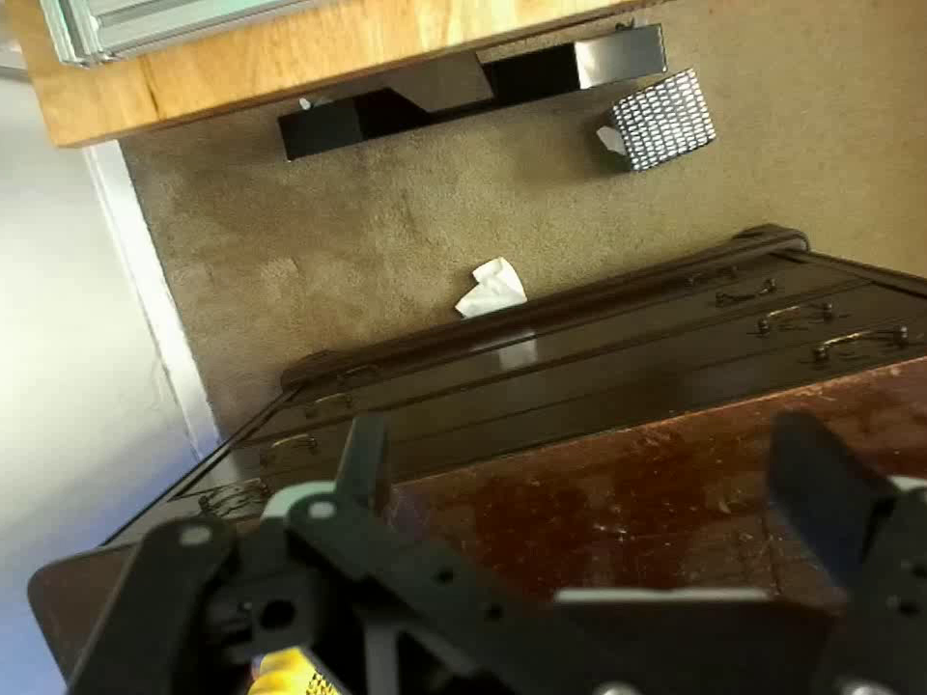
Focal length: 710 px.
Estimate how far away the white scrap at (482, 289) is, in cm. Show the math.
Physical span ≈ 10.9 cm
Endpoints: (462, 296), (519, 277)
Span in the image = √((519 - 462)² + (296 - 277)²) = 60 px
Distance from the camera = focal length × physical span / span in the image = 710 × 10.9 / 60 = 129.0 cm
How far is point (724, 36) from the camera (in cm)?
119.8
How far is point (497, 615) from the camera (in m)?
0.085
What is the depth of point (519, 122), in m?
1.242
